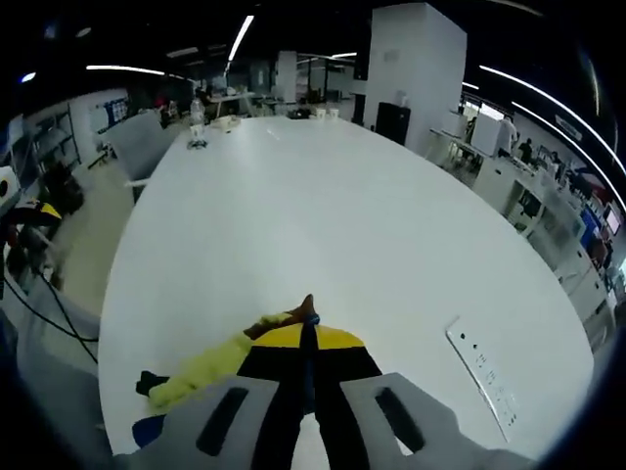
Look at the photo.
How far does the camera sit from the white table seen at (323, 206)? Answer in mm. Roughly 481mm from the viewpoint.
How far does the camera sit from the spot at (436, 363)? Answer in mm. Roughly 214mm from the viewpoint.
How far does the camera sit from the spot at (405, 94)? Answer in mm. Roughly 1925mm from the viewpoint.
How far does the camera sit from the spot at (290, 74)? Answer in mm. Roughly 5076mm from the viewpoint.
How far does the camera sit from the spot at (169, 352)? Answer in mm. Roughly 210mm from the viewpoint.
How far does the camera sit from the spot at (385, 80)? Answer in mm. Roughly 2090mm from the viewpoint.
